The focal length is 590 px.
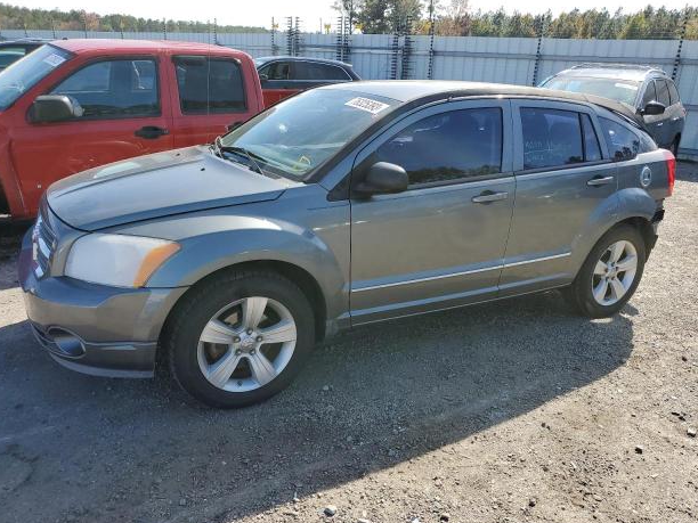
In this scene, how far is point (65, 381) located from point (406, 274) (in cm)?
208

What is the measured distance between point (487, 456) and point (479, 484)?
0.76 feet

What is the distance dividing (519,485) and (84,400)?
232 centimetres

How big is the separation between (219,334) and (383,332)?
1.48 m

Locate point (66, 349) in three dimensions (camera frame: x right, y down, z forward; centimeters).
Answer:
(-141, 44, 294)

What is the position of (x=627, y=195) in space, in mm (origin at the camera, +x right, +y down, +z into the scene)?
(2076, -492, 4367)

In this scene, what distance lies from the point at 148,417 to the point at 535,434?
2.07m

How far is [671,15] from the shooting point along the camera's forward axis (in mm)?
45466

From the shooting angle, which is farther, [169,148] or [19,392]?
[169,148]

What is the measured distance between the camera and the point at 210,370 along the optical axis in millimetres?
3090

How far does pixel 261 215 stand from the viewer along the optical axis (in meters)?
3.05

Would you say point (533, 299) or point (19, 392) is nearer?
point (19, 392)

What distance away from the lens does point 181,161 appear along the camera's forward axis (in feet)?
12.4

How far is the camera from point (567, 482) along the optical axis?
111 inches

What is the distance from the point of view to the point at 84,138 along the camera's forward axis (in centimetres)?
521

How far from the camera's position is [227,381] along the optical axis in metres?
3.16

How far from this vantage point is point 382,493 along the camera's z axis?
8.79 ft

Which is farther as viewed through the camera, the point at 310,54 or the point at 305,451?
the point at 310,54

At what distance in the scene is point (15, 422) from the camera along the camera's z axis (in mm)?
3027

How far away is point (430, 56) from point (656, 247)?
12.6 metres

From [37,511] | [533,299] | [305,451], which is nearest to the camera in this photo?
[37,511]

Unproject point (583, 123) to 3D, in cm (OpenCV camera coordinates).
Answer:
(171, -100, 427)

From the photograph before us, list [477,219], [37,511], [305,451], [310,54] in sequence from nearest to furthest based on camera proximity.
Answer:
[37,511]
[305,451]
[477,219]
[310,54]
